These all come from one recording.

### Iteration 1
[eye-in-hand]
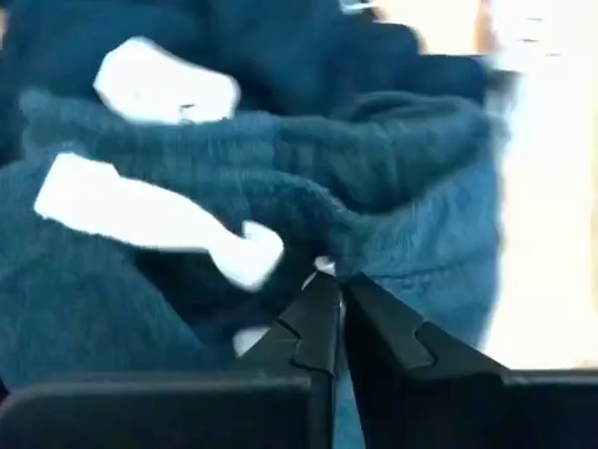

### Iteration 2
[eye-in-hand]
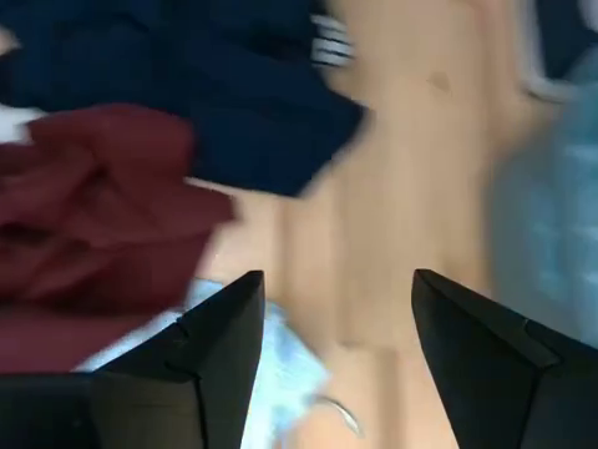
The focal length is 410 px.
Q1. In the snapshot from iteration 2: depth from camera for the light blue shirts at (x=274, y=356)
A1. 26.4 cm

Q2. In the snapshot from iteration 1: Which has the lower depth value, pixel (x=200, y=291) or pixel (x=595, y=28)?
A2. Pixel (x=200, y=291)

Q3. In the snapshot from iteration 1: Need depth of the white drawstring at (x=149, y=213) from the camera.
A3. 11.4 cm

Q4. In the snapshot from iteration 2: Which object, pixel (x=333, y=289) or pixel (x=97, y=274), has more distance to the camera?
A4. Pixel (x=333, y=289)

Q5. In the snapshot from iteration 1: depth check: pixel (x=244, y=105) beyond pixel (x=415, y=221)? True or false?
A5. True

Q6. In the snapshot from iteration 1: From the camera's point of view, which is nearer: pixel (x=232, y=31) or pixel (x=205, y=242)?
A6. Pixel (x=205, y=242)

